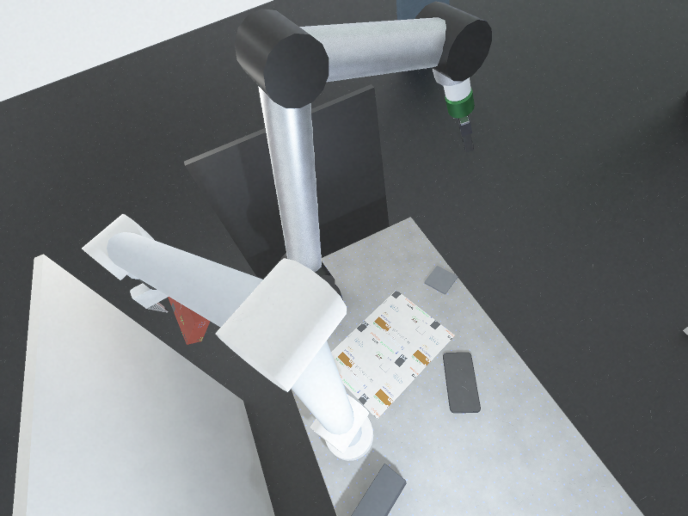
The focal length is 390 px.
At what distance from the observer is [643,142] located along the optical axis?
2.302 metres

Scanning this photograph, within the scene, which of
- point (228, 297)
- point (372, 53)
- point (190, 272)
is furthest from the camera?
point (372, 53)

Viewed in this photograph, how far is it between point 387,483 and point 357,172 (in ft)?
3.054

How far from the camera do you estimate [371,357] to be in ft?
3.383

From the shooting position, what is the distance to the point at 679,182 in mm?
2097

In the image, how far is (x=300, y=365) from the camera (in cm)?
34.7

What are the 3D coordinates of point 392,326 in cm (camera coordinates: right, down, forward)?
(13.5, 18.9, 107.2)

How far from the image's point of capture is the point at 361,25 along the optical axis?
0.632 m

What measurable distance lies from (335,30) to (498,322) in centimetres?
156.0

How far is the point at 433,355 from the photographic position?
1007 millimetres

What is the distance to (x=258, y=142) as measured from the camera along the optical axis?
3.589ft

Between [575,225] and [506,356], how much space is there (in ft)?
4.628

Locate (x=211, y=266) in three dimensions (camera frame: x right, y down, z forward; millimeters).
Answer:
(-159, 10, 465)

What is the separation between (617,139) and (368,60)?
238.4 centimetres

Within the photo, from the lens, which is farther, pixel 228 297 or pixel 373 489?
pixel 373 489

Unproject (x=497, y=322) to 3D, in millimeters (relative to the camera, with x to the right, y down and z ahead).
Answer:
(719, 304, 1814)

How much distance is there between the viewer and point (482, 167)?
7.869ft

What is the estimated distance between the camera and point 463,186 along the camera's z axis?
233.5cm

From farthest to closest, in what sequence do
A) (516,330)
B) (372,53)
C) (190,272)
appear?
(516,330) → (372,53) → (190,272)

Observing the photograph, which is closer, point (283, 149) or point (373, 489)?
point (283, 149)

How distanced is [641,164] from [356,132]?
1939mm

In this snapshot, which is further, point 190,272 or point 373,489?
point 373,489

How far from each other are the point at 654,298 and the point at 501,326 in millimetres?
689
